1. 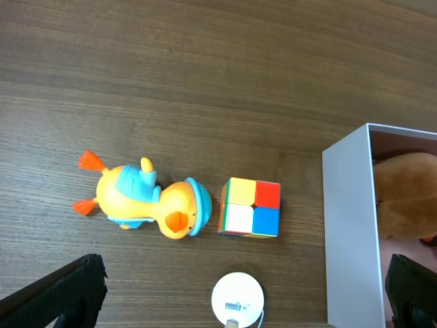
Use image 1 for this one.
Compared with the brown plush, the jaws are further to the left in the image.
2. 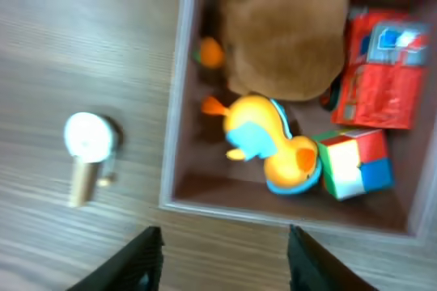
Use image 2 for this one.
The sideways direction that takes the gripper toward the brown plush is right.
